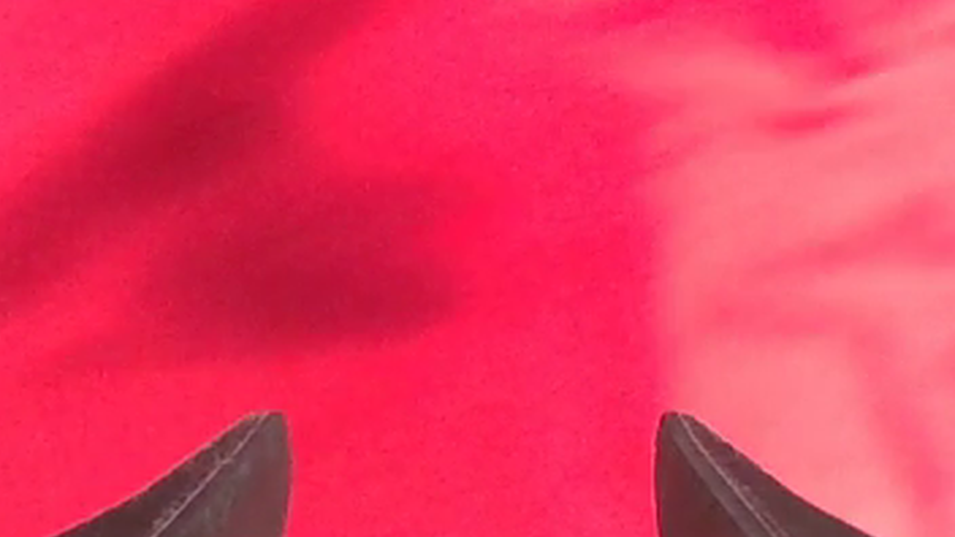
How far in front of the tool tip does the red napkin @ (462, 52) sit along the approach axis, ignoring sideways offset in centimetres? A rough figure will do. Leave out the unit.
8
